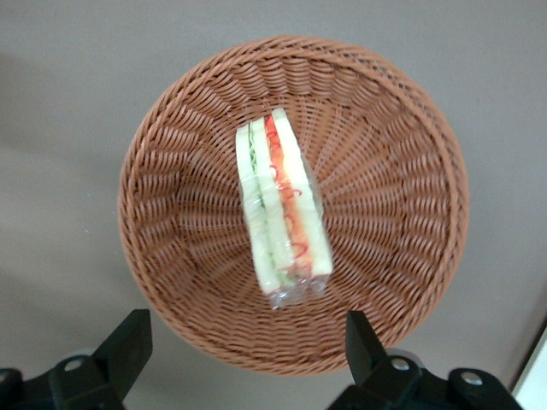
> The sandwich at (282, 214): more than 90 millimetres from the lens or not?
Yep
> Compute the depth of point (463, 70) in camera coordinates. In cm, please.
30.1 centimetres
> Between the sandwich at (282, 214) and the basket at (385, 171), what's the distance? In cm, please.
13.2 centimetres
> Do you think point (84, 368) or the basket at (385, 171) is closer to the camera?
Point (84, 368)
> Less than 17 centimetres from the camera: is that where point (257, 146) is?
Nope
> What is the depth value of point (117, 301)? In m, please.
0.357 metres
